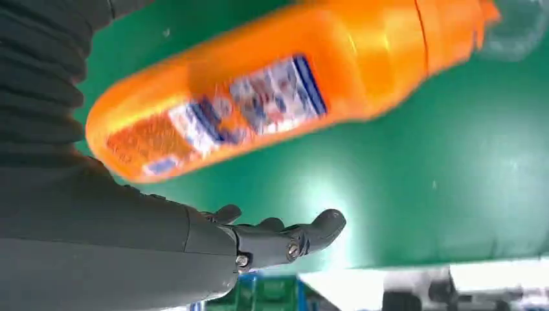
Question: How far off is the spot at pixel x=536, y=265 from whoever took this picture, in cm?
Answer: 52.6 centimetres.

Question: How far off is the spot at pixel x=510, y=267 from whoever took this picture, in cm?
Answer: 54.7 centimetres.

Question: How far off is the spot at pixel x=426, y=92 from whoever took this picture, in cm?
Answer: 23.5 centimetres.

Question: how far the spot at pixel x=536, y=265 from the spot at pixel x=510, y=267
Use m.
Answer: 0.038 metres.

